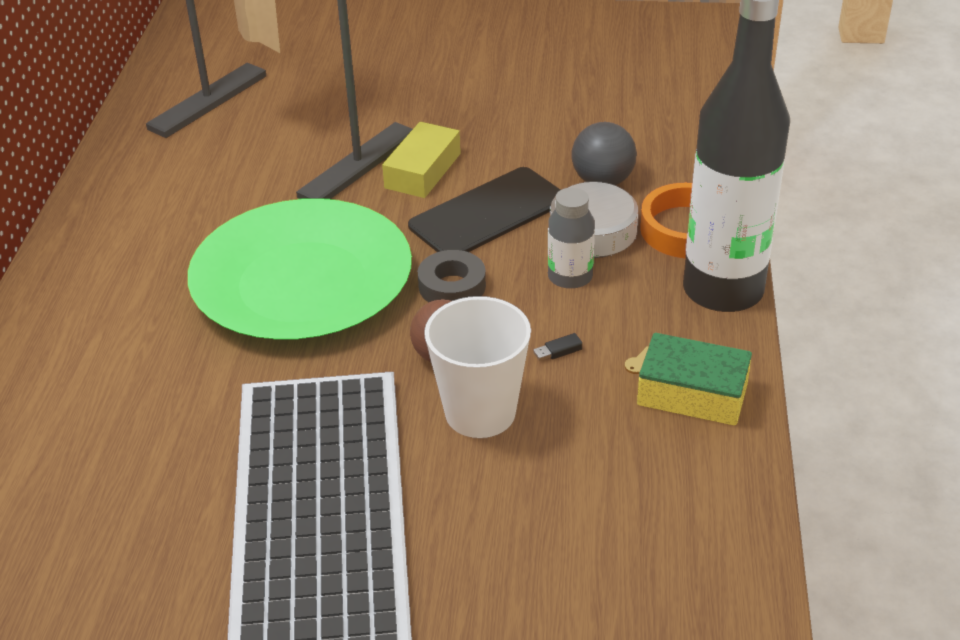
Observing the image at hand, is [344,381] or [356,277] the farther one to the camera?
[356,277]

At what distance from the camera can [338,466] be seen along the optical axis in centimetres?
106.0

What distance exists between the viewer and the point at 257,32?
1.37 metres

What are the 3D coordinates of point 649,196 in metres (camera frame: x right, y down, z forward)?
(0.168, -0.123, 1.314)

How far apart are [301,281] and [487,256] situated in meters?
0.18

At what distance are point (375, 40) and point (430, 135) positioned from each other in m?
0.27

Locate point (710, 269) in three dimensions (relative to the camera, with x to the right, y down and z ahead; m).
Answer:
(0.207, -0.045, 1.191)

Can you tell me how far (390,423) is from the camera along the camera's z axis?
3.606 feet

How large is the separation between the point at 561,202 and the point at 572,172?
0.655ft

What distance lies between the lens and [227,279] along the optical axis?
1.26 meters

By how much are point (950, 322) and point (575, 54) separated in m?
1.08

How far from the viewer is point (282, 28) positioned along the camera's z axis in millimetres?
1639

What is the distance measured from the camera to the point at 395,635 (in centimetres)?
93.7

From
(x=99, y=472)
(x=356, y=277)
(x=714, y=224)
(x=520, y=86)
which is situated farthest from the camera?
(x=520, y=86)

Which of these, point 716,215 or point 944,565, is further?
point 944,565

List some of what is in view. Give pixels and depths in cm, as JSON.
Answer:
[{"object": "ball", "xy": [604, 153], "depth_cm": 132.2}, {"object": "phone", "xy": [485, 211], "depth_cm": 132.9}]

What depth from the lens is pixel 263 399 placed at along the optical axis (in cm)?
112.0

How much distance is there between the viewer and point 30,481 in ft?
3.54
